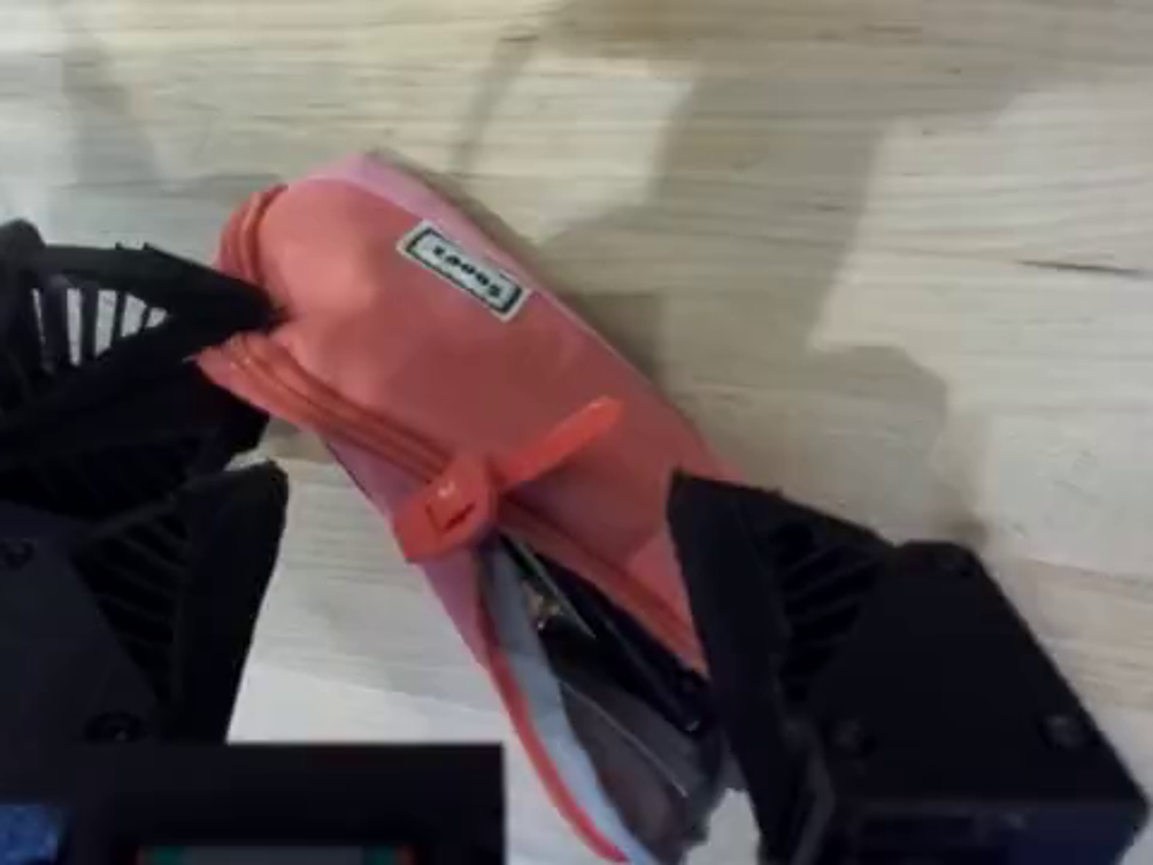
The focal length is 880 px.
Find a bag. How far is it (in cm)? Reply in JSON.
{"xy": [500, 431], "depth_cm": 21.7}
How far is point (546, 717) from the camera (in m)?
0.218
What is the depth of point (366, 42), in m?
0.276
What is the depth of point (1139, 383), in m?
0.251
